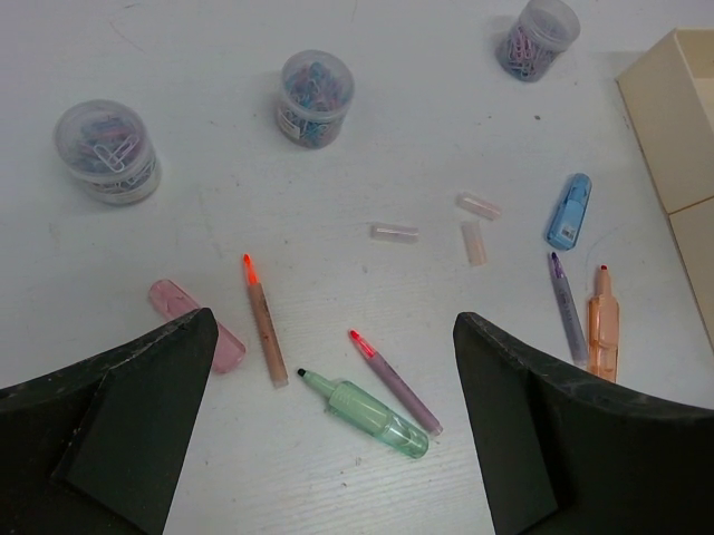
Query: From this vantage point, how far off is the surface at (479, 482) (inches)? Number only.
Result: 13.7
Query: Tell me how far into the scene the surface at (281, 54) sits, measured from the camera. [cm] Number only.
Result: 40.1
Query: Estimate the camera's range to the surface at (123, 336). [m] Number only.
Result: 0.316
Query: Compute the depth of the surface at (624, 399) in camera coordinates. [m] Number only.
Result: 0.074
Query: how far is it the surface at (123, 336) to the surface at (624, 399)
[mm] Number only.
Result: 322
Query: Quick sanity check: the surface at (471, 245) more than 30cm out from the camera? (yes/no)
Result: yes
